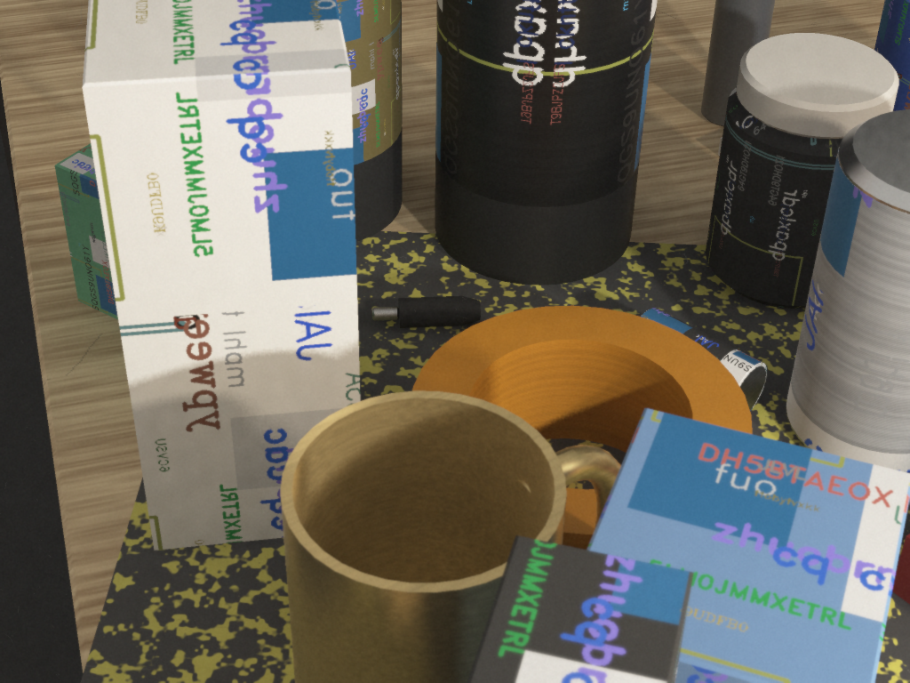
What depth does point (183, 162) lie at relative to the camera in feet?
1.409

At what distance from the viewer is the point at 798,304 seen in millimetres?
629

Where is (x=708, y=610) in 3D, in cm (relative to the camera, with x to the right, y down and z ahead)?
(5.5, 5.8, 32.8)

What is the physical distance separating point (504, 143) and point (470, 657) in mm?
276

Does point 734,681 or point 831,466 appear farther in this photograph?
point 831,466

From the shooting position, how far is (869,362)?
52.5 centimetres

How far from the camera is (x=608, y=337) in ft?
1.785

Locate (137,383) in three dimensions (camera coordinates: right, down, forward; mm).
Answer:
(-100, 13, 477)

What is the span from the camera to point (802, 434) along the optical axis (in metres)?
0.566

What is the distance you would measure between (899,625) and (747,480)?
17.6cm

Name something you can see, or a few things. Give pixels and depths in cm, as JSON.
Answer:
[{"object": "plug", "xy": [431, 311], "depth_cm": 61.6}, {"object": "mug", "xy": [415, 524], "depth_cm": 44.9}]

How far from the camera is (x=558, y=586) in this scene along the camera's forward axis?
29.6 centimetres

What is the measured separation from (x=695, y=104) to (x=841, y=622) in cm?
47.9

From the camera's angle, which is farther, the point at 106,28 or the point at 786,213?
the point at 786,213

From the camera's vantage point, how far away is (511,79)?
0.588 meters

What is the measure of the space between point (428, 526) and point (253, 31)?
15.3 cm

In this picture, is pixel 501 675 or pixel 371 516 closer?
pixel 501 675

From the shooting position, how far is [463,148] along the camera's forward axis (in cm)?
62.1
